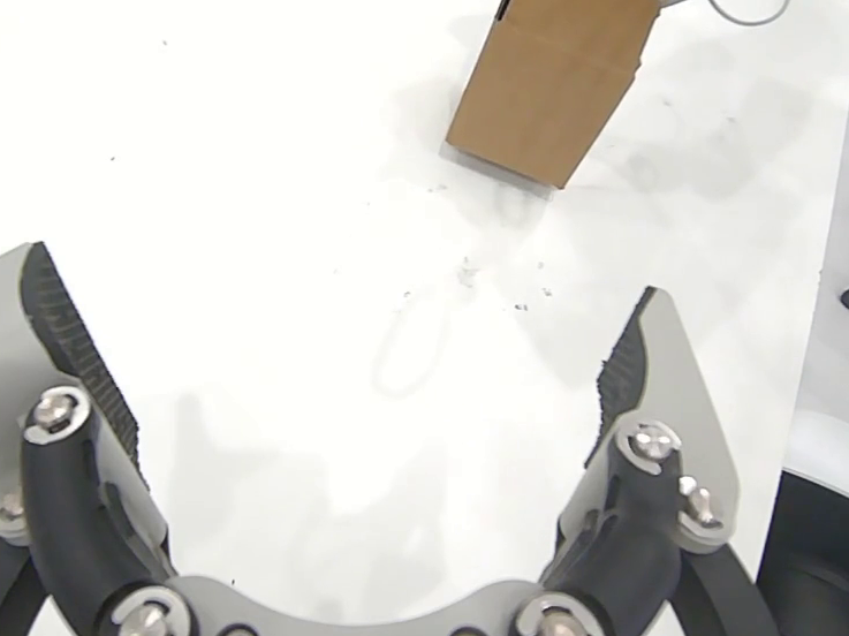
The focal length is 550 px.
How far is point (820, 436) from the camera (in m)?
0.687
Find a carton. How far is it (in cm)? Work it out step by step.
Position in the image: (554, 75)
Opposite edges: (487, 38), (616, 108)
Apparent size = √((616 - 487)² + (108 - 38)²) = 147 px
Actual size ≈ 7.9 cm
Depth = focal length × actual size / apparent size = 550 × 7.9 / 147 = 29.6 cm
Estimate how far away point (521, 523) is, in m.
0.251
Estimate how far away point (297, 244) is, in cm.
31.2
